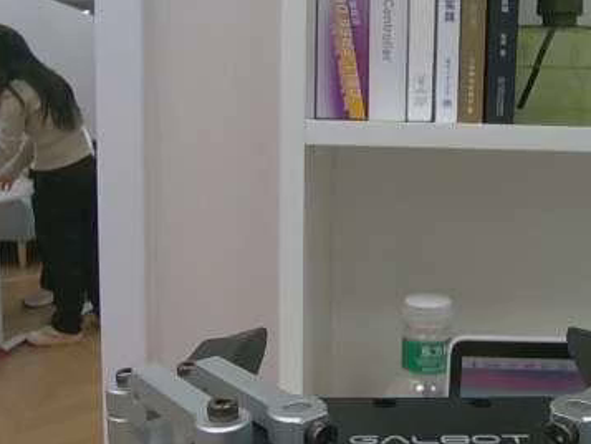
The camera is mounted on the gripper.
Input: Estimate depth: the small bottle at (427,347). Tell me briefly.
Output: About 512 mm from the camera.
Input: Guess how far point (81,380) is from the lens. Tell me briefly.
Output: Somewhere near 2842 mm.
Input: point (489,25) or point (48,10) nearer to camera
Tell me briefly.
Output: Point (489,25) is nearer the lens.
Input: I'm wondering how far point (563,135) is from the small bottle at (427,347). Tell me briefly.
Output: approx 195 mm
